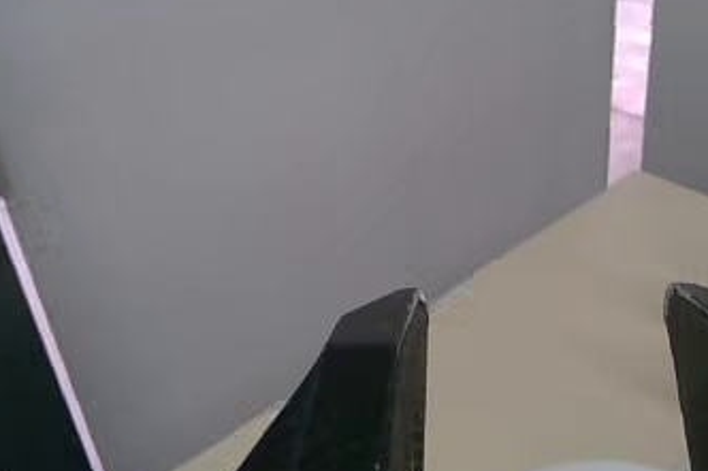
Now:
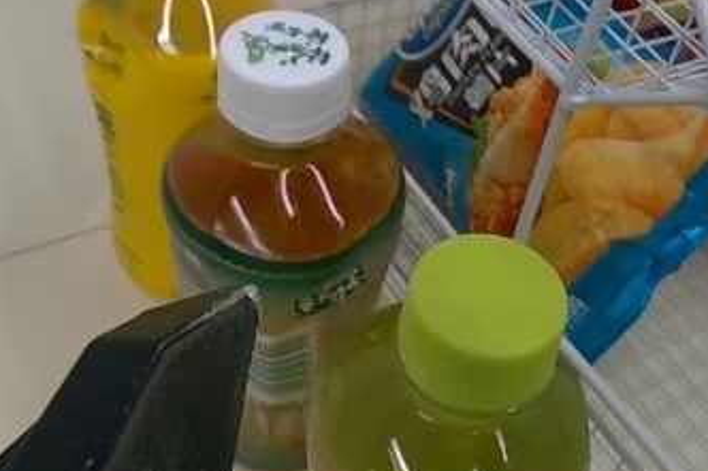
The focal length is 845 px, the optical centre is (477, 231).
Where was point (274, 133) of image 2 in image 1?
out of view
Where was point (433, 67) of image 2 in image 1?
out of view
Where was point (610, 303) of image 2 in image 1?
out of view
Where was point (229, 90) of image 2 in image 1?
out of view
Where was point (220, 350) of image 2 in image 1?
on the gripper
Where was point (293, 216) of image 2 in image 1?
out of view
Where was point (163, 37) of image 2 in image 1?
out of view
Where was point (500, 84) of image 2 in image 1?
out of view
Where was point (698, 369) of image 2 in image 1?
out of view
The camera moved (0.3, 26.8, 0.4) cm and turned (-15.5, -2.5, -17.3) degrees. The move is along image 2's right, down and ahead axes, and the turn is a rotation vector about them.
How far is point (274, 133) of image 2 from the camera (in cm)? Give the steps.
Match in image 1: out of view, so can't triangulate
Estimated depth ≈ 19.1 cm
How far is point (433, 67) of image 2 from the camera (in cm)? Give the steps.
Match in image 1: out of view, so can't triangulate
Estimated depth ≈ 33.6 cm
